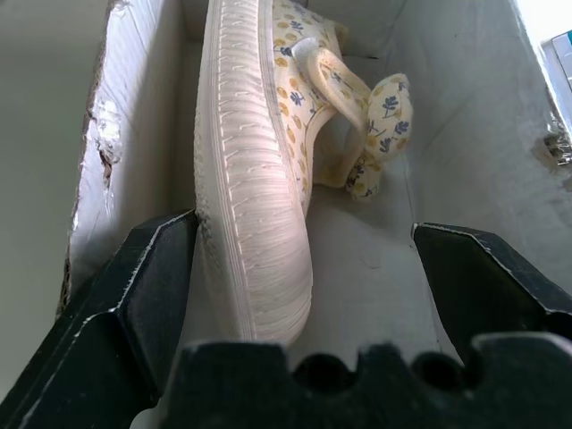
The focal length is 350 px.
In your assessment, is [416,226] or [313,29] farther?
[313,29]

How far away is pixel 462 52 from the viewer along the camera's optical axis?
154 millimetres

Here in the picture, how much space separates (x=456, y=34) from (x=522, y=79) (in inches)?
1.97

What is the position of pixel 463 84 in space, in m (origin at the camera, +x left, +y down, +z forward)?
(-0.080, -0.057, 0.154)

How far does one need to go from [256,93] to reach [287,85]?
0.078ft

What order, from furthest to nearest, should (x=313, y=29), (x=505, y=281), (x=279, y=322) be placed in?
(x=313, y=29) > (x=279, y=322) > (x=505, y=281)

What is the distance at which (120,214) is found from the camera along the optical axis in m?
0.088

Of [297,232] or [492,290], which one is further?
[297,232]

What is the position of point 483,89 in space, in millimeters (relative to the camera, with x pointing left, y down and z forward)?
(-82, -50, 141)

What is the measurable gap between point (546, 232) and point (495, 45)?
0.075 m

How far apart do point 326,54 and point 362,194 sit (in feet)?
0.222

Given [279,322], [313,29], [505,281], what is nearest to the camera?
[505,281]

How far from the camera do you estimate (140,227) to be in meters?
0.074

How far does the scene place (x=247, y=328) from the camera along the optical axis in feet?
0.279

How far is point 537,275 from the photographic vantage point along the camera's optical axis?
0.211 ft

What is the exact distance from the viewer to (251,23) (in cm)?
11.4

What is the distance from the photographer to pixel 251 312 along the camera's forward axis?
0.086 metres

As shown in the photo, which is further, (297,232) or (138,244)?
(297,232)

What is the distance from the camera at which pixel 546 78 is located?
4.45 inches

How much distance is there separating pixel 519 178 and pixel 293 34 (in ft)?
0.323

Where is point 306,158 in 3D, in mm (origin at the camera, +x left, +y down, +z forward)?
(-8, -19, 119)

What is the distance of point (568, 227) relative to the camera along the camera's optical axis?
4.15 inches

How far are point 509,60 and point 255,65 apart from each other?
94 mm
